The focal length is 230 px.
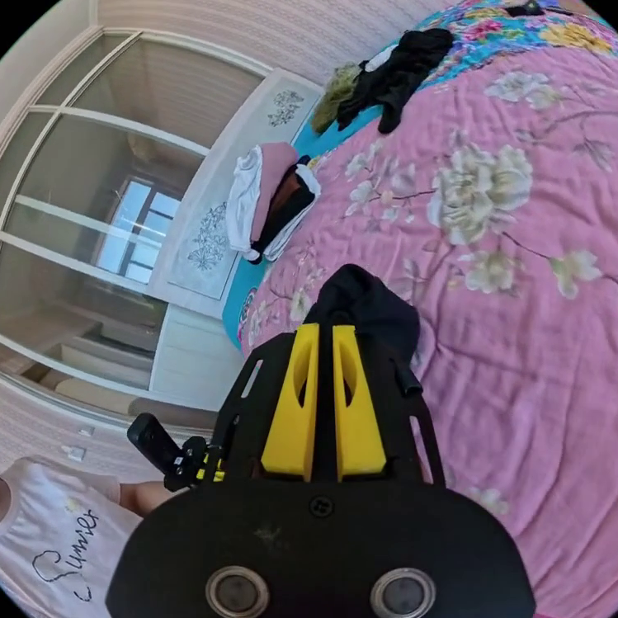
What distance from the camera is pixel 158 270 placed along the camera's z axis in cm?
97.1

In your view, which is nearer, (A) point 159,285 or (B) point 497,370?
(B) point 497,370

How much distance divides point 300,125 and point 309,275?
1.178 metres

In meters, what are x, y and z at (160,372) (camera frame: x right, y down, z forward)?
(-0.832, 0.335, 1.113)

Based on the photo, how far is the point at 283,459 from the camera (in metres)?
0.057

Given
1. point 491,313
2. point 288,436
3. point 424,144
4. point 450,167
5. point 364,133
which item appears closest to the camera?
point 288,436

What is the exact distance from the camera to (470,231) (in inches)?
7.80

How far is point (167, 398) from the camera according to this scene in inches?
44.82

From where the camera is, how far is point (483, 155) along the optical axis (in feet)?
0.640

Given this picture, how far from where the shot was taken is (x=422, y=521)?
3.4cm

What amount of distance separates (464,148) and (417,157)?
0.283 ft

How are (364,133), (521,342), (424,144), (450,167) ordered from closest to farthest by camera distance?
(521,342) < (450,167) < (424,144) < (364,133)

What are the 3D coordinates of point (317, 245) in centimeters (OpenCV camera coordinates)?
(1.6, -13.3, 47.6)

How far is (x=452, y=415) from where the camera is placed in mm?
158

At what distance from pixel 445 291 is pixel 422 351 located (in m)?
0.064

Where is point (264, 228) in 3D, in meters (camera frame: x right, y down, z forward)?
(-0.119, -0.211, 0.589)

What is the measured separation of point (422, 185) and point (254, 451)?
0.357 metres

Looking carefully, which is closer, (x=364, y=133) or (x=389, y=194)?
(x=389, y=194)

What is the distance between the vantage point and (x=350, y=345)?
0.326 ft

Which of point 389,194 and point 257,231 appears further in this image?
point 257,231

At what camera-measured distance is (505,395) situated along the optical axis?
0.126m

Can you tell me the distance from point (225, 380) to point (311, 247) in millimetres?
1078

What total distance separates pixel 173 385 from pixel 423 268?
136.4 cm
